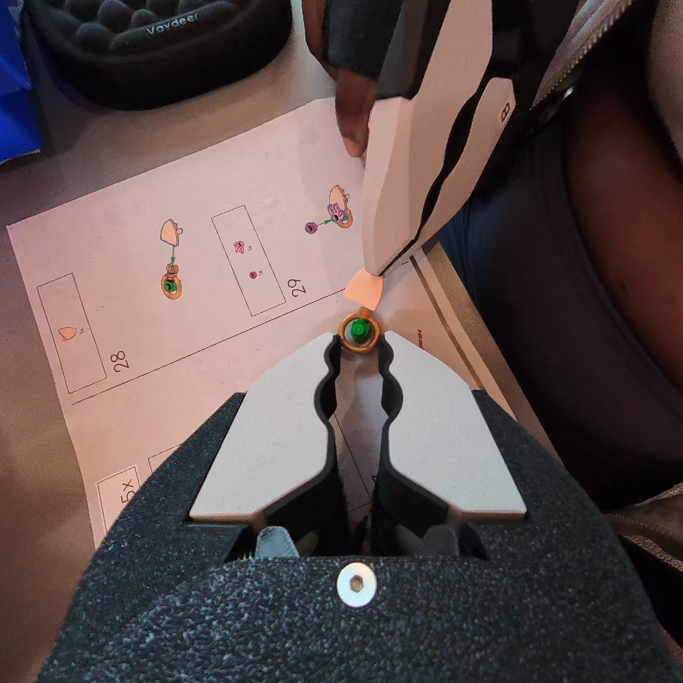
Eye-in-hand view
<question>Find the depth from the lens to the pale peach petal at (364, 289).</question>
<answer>Around 14 cm</answer>
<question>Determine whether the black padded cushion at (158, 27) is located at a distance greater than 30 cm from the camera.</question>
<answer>No</answer>
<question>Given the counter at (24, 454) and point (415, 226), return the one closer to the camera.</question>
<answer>Point (415, 226)</answer>
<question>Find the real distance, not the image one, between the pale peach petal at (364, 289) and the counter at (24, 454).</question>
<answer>Around 16 cm</answer>
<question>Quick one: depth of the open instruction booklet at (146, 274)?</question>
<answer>Around 16 cm</answer>
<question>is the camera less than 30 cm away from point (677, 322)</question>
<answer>Yes</answer>
